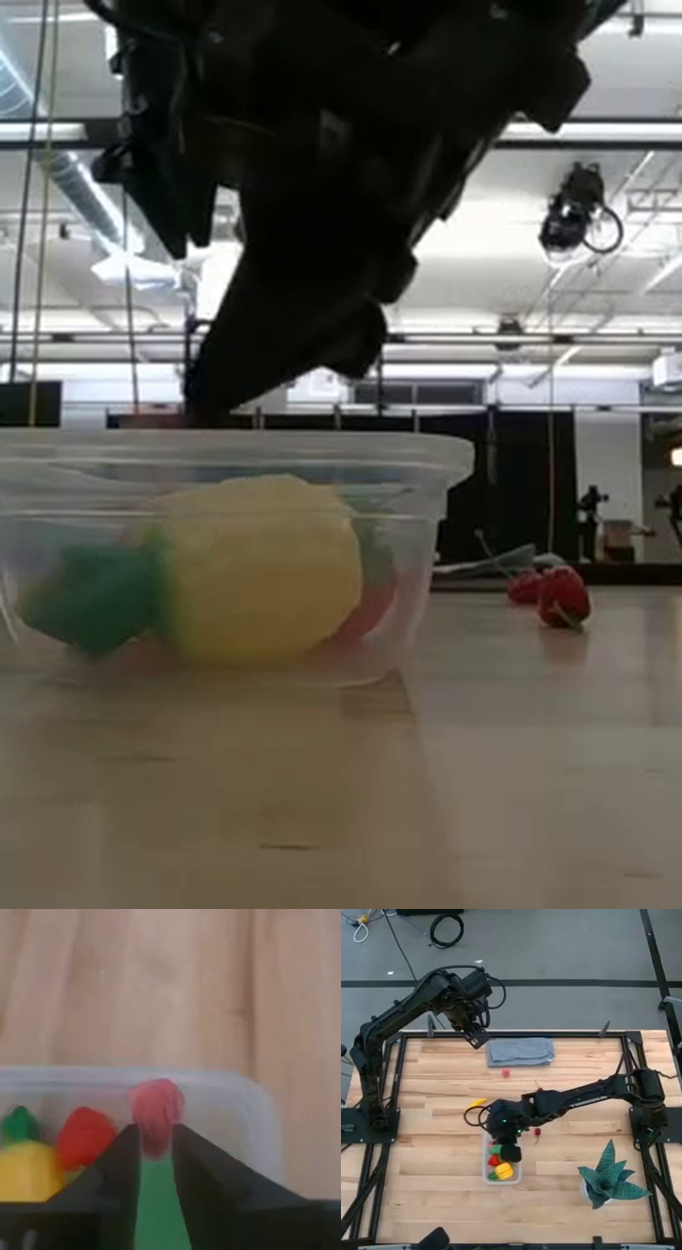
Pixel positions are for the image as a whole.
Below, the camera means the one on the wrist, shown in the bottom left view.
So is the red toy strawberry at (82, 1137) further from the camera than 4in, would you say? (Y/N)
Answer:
Y
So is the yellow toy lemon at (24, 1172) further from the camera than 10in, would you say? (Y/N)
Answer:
N
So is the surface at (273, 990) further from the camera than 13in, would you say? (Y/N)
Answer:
N
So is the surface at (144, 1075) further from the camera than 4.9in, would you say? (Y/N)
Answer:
Y
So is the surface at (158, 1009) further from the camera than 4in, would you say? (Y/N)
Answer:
Y
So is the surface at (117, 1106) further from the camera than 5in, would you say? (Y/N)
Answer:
Y
